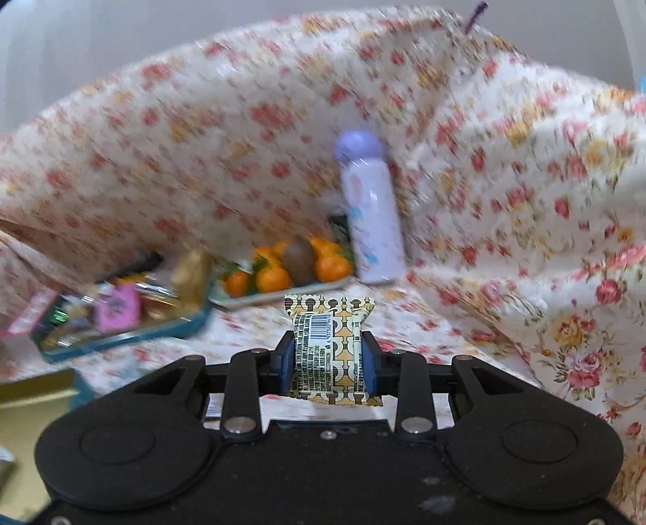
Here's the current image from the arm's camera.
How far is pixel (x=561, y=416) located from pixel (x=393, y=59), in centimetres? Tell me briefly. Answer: The actual distance between pixel (x=561, y=416) and pixel (x=393, y=59) is close to 45.7 cm.
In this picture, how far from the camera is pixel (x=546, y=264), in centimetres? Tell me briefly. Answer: The camera sees pixel (x=546, y=264) at a depth of 18.7 cm.
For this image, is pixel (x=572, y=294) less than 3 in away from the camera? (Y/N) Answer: N
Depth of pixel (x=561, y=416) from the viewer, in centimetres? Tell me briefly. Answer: From the viewpoint of this photo, pixel (x=561, y=416) is 4.8 cm away.
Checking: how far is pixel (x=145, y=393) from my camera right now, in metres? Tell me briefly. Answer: From the lens, pixel (x=145, y=393) is about 0.064 m away.
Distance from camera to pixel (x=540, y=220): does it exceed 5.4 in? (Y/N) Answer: Y
